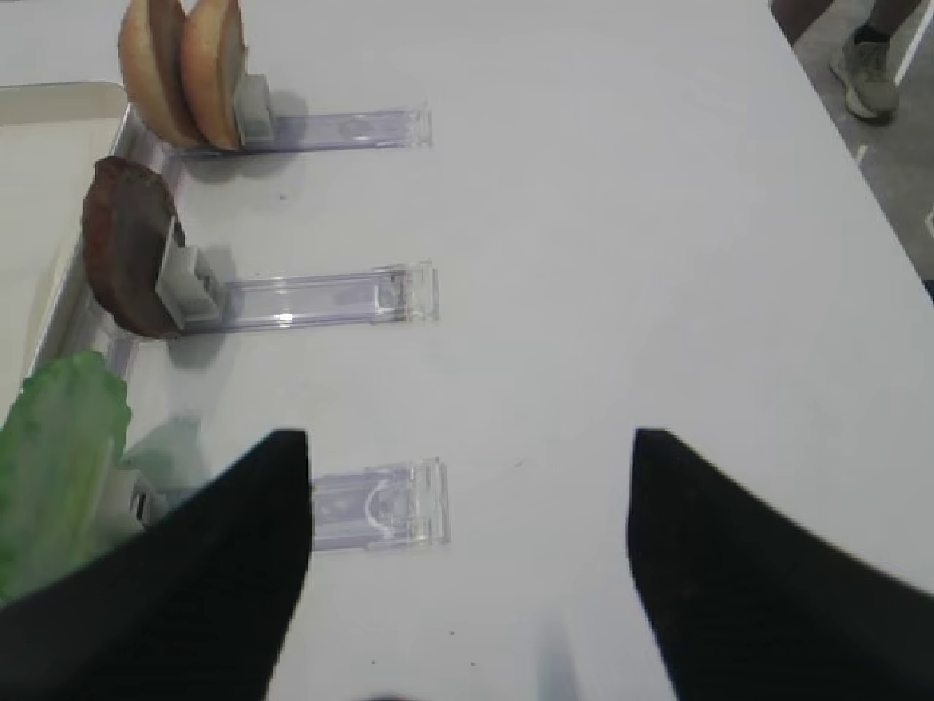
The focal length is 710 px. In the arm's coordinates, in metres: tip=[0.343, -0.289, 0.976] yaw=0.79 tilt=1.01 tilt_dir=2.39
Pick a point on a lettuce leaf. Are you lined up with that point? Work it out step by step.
Lettuce leaf: pixel (60, 454)
Where the gripper would land if lowered straight down: (491, 694)
Error right in the image: about -0.159 m
Error up in the image: about 0.069 m
Image right, in the arm's axes = (cos(yaw), sin(yaw)) = (cos(0.79), sin(0.79)) = (0.704, 0.710)
Image up, in the arm's axes = (-sin(yaw), cos(yaw)) = (-0.710, 0.704)
Move = error right * image right + error up * image up = -0.159 * (0.704, 0.710) + 0.069 * (-0.710, 0.704) = (-0.161, -0.064) m
New position = tip + move = (0.343, -0.289) + (-0.161, -0.064) = (0.182, -0.353) m
Length of the move = sqrt((-0.161)^2 + (-0.064)^2) = 0.173 m
Lined up (within 0.02 m)? 0.173 >= 0.02, so no
